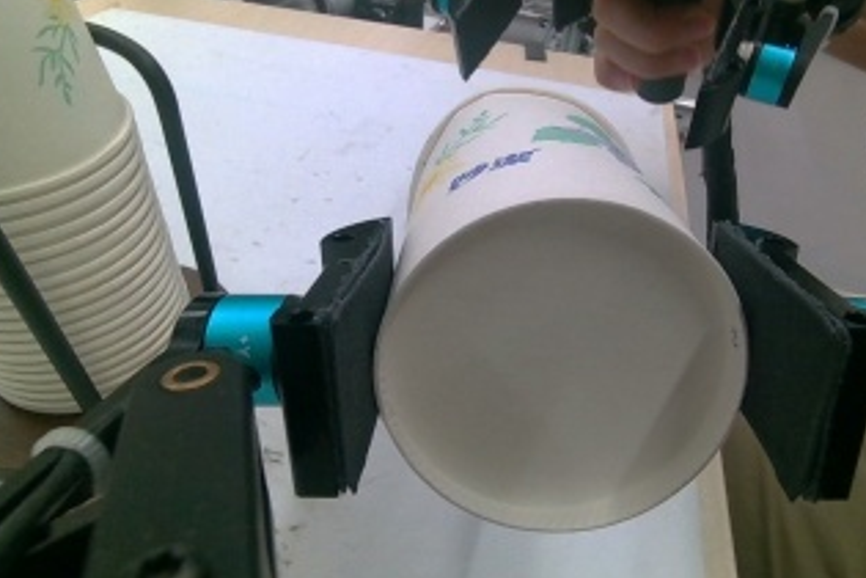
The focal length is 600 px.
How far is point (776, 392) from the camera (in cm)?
8.1
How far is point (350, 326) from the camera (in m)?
0.079
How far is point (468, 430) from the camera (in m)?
0.086
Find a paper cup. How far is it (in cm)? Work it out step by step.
Location: (559, 345)
Opposite edges: (397, 280), (743, 358)
Apparent size = √((743 − 397)² + (358 − 280)²) = 355 px
Physical size ≈ 4.9 cm
Distance from the camera = focal length × physical size / apparent size = 600 × 4.9 / 355 = 8.3 cm
